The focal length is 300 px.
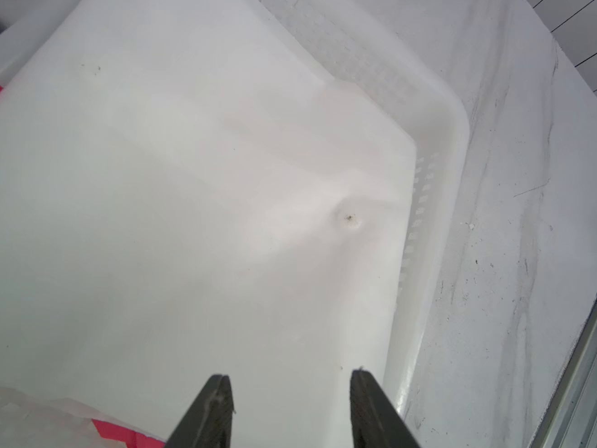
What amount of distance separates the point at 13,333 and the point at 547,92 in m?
0.720

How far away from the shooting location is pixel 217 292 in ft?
0.576

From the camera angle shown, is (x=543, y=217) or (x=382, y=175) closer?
(x=382, y=175)

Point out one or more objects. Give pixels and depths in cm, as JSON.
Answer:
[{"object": "white perforated basket", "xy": [455, 126], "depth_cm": 24.8}, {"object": "white folded sheet", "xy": [163, 201], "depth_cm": 17.1}]

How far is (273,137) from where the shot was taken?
20.3cm

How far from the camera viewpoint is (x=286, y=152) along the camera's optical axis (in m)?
0.204

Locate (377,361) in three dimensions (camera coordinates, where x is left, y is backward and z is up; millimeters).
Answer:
(-46, -190, -77)

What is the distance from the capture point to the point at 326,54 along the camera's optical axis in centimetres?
25.1

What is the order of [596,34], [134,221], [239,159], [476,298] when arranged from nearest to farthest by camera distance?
[134,221], [239,159], [476,298], [596,34]

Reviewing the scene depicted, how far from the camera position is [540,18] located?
61.5cm

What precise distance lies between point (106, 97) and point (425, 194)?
220 millimetres

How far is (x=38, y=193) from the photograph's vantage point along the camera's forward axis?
14.1cm

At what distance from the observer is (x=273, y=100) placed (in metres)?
0.208

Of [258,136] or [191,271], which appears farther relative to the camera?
[258,136]

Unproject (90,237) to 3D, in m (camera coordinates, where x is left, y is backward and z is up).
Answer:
(0.109, -0.153, -0.007)

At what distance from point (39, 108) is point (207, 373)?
6.14 inches

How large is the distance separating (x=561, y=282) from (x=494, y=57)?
32.5 centimetres

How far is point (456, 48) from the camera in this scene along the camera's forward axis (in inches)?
18.03
